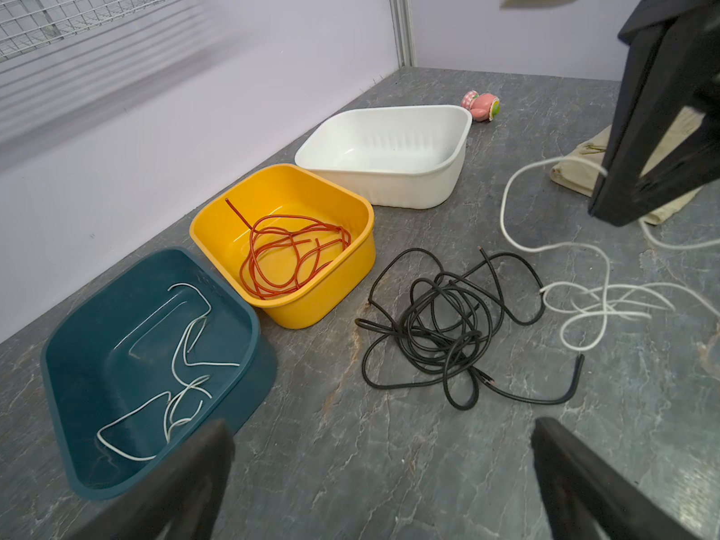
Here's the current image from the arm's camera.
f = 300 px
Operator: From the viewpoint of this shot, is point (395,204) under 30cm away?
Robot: no
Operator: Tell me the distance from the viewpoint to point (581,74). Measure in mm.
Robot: 541mm
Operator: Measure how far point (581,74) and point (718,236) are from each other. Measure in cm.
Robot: 41.3cm
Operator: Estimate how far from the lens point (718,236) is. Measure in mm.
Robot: 277mm
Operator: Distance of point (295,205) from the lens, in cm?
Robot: 48.1cm
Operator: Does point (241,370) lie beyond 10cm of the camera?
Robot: yes
